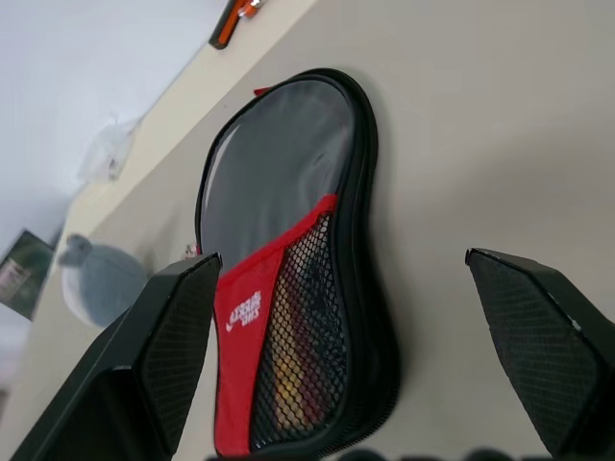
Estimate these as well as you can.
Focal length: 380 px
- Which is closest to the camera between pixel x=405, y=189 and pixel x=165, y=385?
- Pixel x=165, y=385.
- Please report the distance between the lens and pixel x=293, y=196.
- 25.4 cm.
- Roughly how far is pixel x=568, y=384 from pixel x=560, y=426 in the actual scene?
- 0.9 cm.
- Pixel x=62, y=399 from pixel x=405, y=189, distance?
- 18.5 cm.
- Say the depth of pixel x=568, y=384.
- 6.5 cm.
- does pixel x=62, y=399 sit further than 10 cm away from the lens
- No.
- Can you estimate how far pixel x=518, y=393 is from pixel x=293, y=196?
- 18.9 cm.
